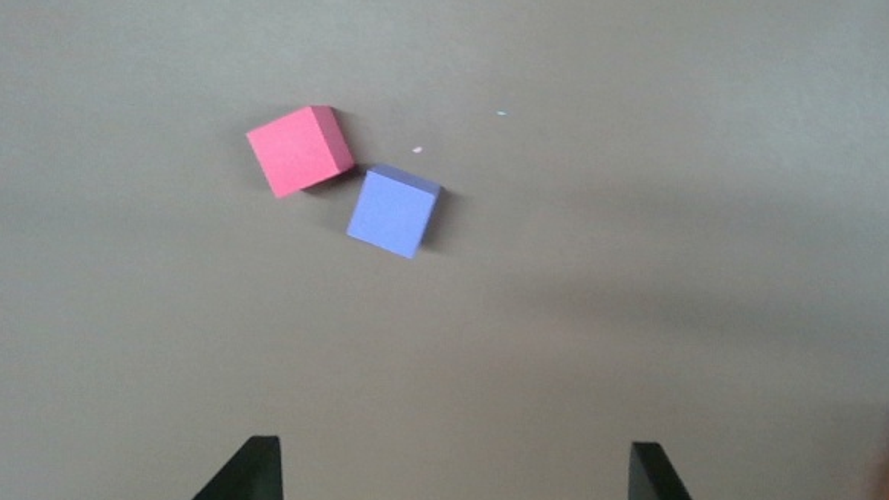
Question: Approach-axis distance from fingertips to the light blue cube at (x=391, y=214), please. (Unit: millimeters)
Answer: 342 millimetres

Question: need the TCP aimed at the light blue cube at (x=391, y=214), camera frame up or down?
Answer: up

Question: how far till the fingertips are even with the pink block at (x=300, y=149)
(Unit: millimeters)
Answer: 337 millimetres

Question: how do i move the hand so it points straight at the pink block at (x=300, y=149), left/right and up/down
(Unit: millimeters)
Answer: left by 151 millimetres, up by 115 millimetres

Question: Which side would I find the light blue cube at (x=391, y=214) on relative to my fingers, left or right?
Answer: left

